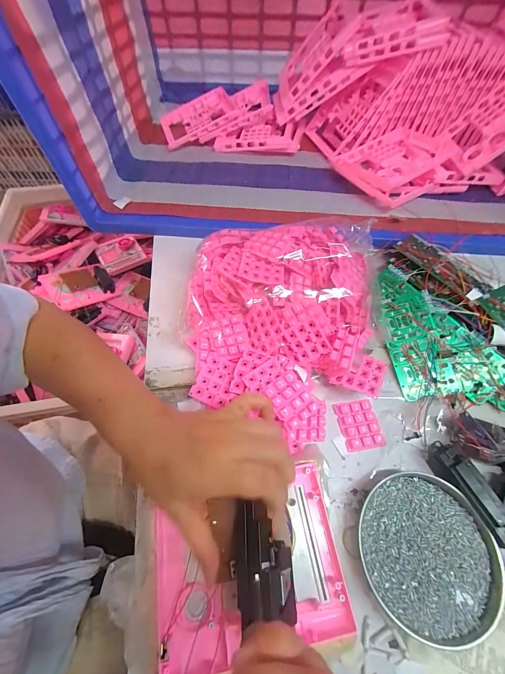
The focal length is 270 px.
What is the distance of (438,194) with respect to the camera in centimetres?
52.4

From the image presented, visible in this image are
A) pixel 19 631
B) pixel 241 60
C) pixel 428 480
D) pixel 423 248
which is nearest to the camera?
pixel 19 631

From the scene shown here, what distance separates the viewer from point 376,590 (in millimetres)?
254

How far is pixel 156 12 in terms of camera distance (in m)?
0.54

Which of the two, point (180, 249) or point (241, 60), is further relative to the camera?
point (241, 60)

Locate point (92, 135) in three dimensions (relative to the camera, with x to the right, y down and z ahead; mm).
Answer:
(-262, -327, 445)

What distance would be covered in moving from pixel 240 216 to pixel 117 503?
19.53 inches

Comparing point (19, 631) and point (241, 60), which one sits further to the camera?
point (241, 60)

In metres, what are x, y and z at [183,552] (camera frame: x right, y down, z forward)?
(-0.065, 0.202, 0.250)

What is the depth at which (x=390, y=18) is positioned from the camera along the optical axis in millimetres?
506

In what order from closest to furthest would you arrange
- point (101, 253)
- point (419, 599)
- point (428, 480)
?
point (419, 599) → point (428, 480) → point (101, 253)

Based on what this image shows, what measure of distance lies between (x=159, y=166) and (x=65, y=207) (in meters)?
0.62

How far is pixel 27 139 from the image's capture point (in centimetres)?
138.8

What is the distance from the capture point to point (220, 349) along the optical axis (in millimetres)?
342

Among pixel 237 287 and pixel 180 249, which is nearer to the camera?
pixel 237 287

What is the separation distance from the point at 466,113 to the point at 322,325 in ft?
1.80

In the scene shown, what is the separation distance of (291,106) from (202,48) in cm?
24.1

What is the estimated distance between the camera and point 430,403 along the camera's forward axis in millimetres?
351

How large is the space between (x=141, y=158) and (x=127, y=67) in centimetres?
16.7

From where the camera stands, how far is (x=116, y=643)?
0.29 meters

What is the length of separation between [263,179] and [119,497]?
604 mm

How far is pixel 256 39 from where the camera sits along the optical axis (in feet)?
1.86

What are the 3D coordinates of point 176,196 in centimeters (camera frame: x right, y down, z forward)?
(-14.4, -26.3, 51.3)
